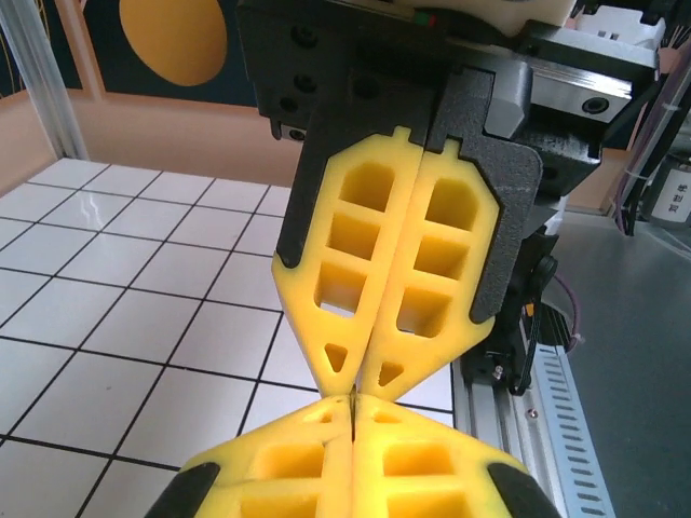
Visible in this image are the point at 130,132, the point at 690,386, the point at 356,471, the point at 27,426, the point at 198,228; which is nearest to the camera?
the point at 356,471

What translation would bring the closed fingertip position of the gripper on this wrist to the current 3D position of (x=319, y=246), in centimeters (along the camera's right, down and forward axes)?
(-0.7, -3.8, 0.3)

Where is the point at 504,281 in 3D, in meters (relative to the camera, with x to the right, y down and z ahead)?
(0.036, 0.004, 0.096)

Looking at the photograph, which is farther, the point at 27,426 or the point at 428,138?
the point at 27,426

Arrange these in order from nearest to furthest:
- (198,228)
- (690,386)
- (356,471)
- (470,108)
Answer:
(356,471), (470,108), (690,386), (198,228)

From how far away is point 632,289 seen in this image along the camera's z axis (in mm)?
584

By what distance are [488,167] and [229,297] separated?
0.472 metres

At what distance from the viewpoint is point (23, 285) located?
1.714 feet

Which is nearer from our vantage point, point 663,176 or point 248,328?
point 248,328

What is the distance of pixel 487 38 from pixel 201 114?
745 millimetres

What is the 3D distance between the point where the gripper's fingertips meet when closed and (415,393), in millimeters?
364

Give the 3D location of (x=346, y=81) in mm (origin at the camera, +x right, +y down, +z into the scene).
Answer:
(1, -46, 109)

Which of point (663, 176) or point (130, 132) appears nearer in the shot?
point (663, 176)

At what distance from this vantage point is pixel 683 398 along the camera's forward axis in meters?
0.451

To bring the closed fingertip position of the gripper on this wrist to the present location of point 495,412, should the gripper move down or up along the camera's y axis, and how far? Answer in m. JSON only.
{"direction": "down", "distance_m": 0.117}

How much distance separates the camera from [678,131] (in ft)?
2.017

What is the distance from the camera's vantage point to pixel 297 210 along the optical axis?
9.7 centimetres

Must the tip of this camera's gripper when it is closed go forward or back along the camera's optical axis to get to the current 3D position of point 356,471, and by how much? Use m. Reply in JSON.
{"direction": "back", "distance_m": 0.031}

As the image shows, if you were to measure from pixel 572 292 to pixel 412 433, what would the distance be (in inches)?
21.51

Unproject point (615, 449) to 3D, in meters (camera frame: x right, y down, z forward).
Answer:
(0.259, 0.179, 0.402)

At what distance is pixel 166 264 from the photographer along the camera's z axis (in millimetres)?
570

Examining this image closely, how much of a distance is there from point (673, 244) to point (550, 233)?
40.3 centimetres

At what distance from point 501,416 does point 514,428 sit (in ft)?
0.055

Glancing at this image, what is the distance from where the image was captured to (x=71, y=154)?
83.2 centimetres

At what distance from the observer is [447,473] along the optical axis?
0.068 metres

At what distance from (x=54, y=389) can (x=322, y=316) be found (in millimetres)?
439

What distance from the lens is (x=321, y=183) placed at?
97mm
